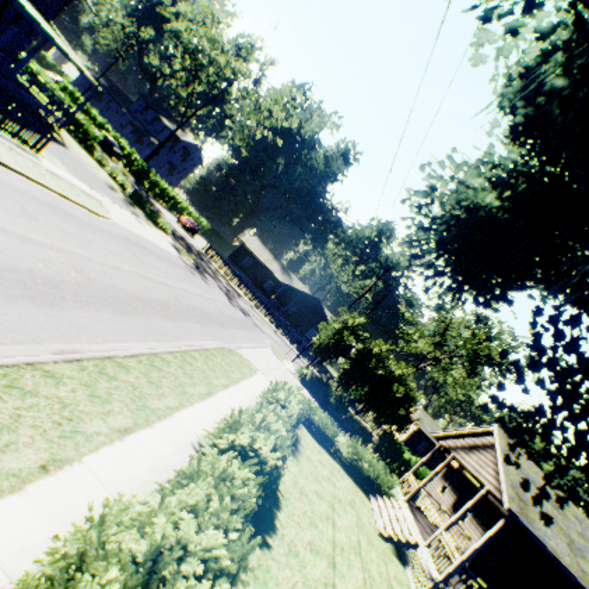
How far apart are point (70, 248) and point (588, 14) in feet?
46.9

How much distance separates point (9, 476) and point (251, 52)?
2056 inches

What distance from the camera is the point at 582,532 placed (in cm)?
1682

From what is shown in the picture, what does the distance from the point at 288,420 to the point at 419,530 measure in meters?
8.80

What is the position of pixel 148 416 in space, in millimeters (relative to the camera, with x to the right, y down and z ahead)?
(-3146, 2665, 9523)

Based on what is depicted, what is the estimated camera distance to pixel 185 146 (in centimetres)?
7921

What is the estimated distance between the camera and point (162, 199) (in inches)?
2409

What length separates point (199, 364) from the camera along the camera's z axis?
1569cm

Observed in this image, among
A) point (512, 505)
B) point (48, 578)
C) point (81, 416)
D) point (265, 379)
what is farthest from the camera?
point (265, 379)

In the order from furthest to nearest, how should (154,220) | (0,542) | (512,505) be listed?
1. (154,220)
2. (512,505)
3. (0,542)

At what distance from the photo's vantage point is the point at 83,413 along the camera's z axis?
7.68 m

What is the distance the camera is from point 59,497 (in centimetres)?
570

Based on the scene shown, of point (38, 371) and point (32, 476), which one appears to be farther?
point (38, 371)

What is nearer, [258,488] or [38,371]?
[38,371]

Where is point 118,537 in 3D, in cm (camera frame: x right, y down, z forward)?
(-195, 270, 473)

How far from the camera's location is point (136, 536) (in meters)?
5.09

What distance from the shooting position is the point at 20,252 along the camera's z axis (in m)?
11.4

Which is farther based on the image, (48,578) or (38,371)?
(38,371)

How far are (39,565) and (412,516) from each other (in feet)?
61.1

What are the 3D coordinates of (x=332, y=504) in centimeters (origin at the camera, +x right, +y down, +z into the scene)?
(136, 761, 1545)

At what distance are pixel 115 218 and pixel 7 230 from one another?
45.7 feet

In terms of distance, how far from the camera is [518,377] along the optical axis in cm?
765

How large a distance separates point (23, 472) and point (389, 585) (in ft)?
40.7
